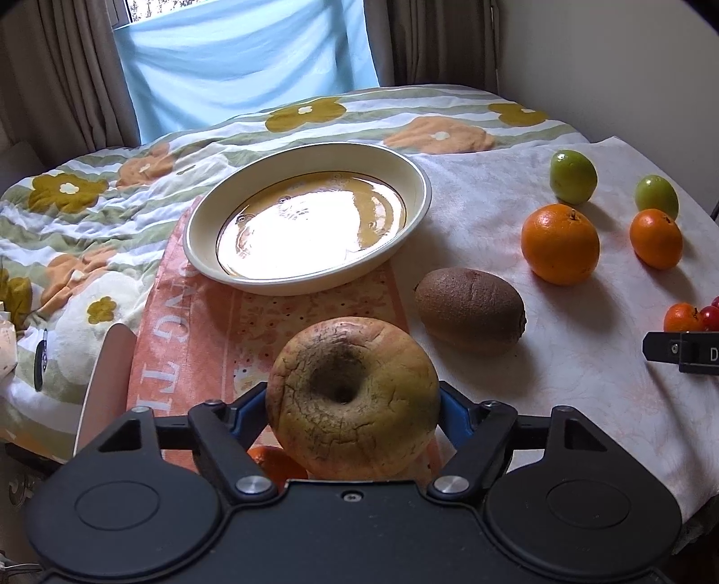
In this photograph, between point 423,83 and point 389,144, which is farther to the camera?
point 423,83

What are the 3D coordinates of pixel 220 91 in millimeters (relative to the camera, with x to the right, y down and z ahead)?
(-595, -992, 1182)

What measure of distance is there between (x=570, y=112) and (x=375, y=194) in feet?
3.746

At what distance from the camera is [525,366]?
0.576 feet

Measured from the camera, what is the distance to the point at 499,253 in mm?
233

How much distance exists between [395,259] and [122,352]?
207mm

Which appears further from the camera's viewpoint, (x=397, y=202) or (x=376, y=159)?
(x=376, y=159)

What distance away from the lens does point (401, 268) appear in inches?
9.23

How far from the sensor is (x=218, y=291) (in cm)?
24.1

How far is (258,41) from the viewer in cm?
105.7

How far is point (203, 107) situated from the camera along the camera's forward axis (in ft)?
3.970

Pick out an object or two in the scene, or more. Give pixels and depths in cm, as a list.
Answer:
- small mandarin (274, 463): 13.2 cm
- flowered quilt (90, 202): 78.6 cm
- brown kiwi (470, 310): 16.8 cm
- cream oval dish (306, 225): 27.1 cm
- orange patterned cloth (198, 333): 21.9 cm
- wrinkled yellow-brown apple (353, 398): 11.5 cm

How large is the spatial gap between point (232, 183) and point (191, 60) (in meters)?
1.362

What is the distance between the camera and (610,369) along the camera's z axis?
16.2cm

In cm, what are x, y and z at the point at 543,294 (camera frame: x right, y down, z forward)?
(13.2, -1.2, 20.6)

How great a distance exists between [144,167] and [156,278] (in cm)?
99.5

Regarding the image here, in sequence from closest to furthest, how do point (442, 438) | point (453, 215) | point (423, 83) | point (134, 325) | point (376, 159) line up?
point (442, 438)
point (453, 215)
point (376, 159)
point (134, 325)
point (423, 83)

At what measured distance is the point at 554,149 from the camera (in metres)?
0.349
